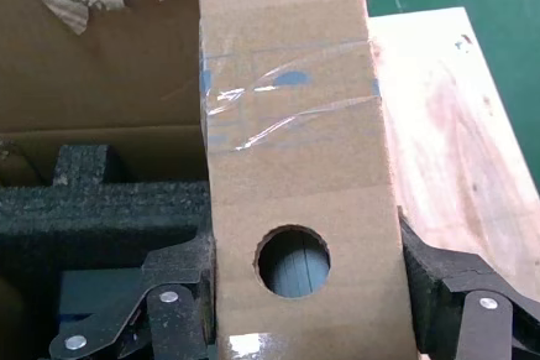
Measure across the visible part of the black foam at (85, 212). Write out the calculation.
Real size ≈ 9.9 cm
Opposite edges: (58, 162), (115, 267)
Apparent size = √((115 - 58)² + (267 - 162)²) = 119 px
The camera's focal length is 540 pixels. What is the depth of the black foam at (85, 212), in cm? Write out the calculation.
Distance = focal length × real size / apparent size = 540 × 9.9 / 119 = 44.9 cm
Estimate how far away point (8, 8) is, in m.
0.325
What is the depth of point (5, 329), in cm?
48.5
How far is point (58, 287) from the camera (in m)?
0.477
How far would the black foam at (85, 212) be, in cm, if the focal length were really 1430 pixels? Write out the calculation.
Distance = focal length × real size / apparent size = 1430 × 9.9 / 119 = 119.0 cm
